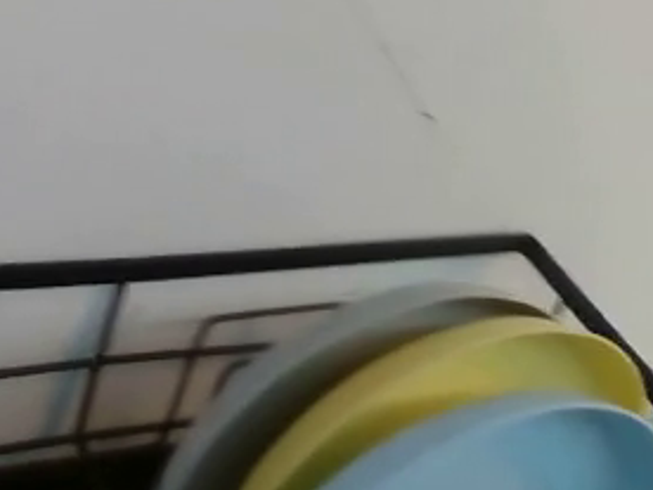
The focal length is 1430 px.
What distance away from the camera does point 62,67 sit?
1.710 feet

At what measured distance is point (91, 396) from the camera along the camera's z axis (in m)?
0.626

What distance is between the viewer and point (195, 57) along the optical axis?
544mm

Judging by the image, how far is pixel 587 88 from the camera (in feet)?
2.151

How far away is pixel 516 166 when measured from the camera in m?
0.665

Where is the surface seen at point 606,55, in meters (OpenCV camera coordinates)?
(0.127, -0.086, 0.647)

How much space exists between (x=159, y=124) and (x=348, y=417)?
0.154m

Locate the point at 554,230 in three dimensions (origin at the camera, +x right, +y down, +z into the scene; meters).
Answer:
(0.113, -0.007, 0.705)

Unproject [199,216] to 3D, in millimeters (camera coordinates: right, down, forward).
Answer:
(-52, -12, 592)

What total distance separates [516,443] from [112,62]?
20.1 centimetres

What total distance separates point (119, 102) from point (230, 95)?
45 millimetres

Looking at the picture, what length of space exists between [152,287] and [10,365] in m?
0.065

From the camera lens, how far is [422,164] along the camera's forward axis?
25.02 inches

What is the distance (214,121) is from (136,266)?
0.070m

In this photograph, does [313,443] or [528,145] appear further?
[528,145]

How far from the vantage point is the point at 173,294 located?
61.3 centimetres

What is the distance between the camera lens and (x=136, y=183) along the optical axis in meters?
0.567

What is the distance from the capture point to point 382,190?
0.633m

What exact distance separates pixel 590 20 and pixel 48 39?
0.245m
